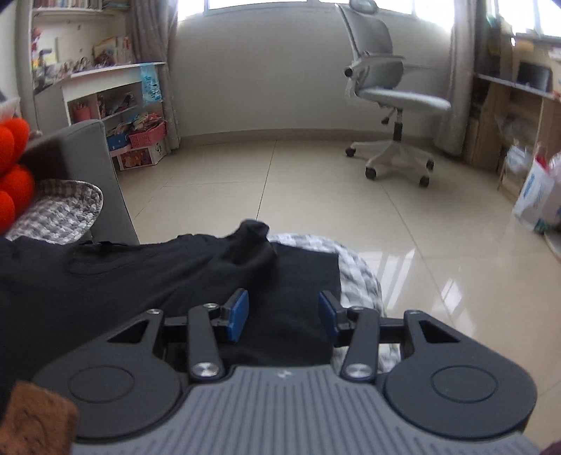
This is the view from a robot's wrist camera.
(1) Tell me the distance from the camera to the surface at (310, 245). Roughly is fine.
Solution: 12 in.
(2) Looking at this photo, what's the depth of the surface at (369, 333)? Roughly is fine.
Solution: 3 in.
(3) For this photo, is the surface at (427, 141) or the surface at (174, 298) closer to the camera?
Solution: The surface at (174, 298).
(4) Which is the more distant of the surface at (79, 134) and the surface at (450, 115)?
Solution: The surface at (450, 115).
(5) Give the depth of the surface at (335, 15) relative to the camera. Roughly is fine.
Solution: 54 in.
